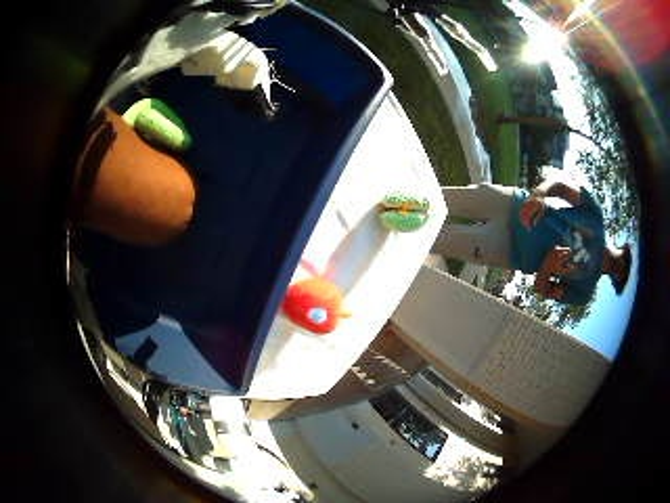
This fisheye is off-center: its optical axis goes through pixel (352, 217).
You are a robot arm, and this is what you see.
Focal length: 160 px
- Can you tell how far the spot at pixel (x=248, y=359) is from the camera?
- 4.1 inches
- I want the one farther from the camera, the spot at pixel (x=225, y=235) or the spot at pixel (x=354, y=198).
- the spot at pixel (x=354, y=198)
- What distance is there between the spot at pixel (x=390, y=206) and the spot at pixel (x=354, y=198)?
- 2.4 inches
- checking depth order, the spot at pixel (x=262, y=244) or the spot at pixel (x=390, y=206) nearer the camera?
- the spot at pixel (x=262, y=244)
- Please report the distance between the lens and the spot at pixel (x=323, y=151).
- 5.0 inches
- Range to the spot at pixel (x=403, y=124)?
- 10.2 inches
